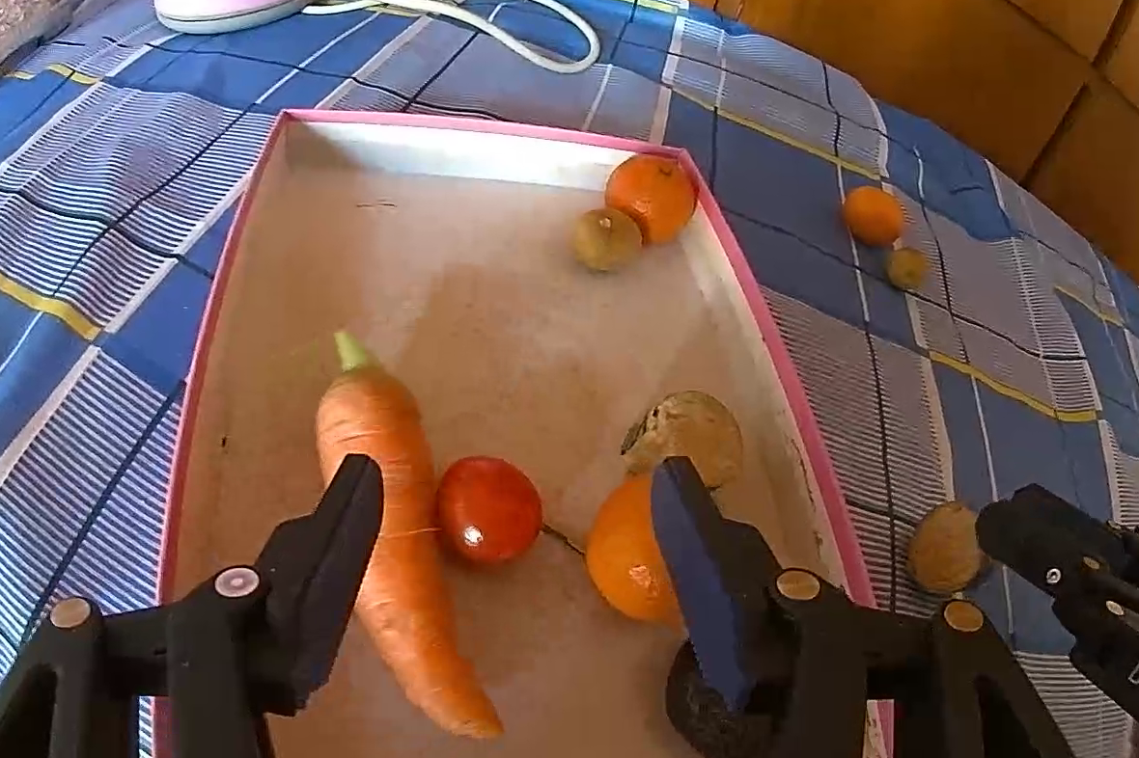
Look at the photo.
### To pan the camera from the carrot toward the orange @ (651, 189), which way should it turn, left or right?
right

### If I tell someone to run a cable straight from the camera to one object, which needs less cable, the carrot or the orange @ (651, 189)?
the carrot

### Should someone behind the camera, looking the same way, grab the carrot with their right or left hand if they want to reach across their body?
right

### Assuming identical actual sizes, which would cover fewer pixels: the orange @ (651, 189) or the carrot?
the orange

